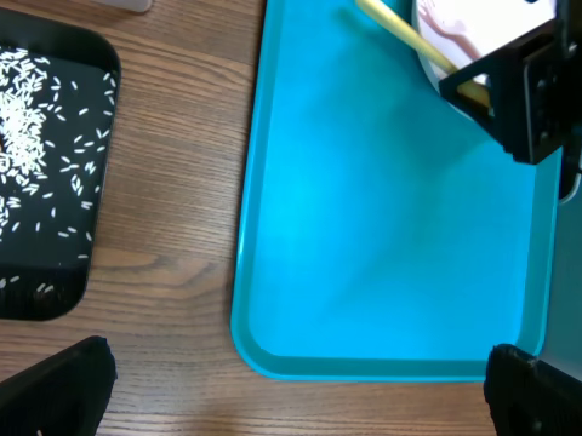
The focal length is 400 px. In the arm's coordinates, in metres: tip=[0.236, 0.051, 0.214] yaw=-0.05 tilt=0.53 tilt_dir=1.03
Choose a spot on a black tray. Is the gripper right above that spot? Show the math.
Black tray: pixel (39, 256)
Going straight down, the gripper lands at: (222, 263)
Error right in the picture ≈ -0.128 m
Error up in the picture ≈ 0.008 m
Picture right, in the arm's axes = (cos(yaw), sin(yaw)) = (cos(-0.05), sin(-0.05)) = (0.999, -0.050)
Picture up, in the arm's axes = (-sin(yaw), cos(yaw)) = (0.050, 0.999)
Move = error right × picture right + error up × picture up = -0.128 × (0.999, -0.050) + 0.008 × (0.050, 0.999) = (-0.127, 0.014) m
Target = tip + move = (0.236, 0.051) + (-0.127, 0.014) = (0.109, 0.065) m
Length of the move = √((-0.127)² + 0.014²) = 0.128 m
Lined up (within 0.02 m)? 0.128 ≥ 0.02, so no
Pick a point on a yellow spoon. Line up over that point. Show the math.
Yellow spoon: pixel (416, 41)
Going straight down, the gripper lands at: (222, 263)
Error right in the picture ≈ 0.153 m
Error up in the picture ≈ 0.185 m
Picture right, in the arm's axes = (cos(yaw), sin(yaw)) = (cos(-0.05), sin(-0.05)) = (0.999, -0.050)
Picture up, in the arm's axes = (-sin(yaw), cos(yaw)) = (0.050, 0.999)
Move = error right × picture right + error up × picture up = 0.153 × (0.999, -0.050) + 0.185 × (0.050, 0.999) = (0.162, 0.177) m
Target = tip + move = (0.236, 0.051) + (0.162, 0.177) = (0.398, 0.228) m
Length of the move = √(0.162² + 0.177²) = 0.240 m
Already lined up (within 0.02 m)? 0.240 ≥ 0.02, so no
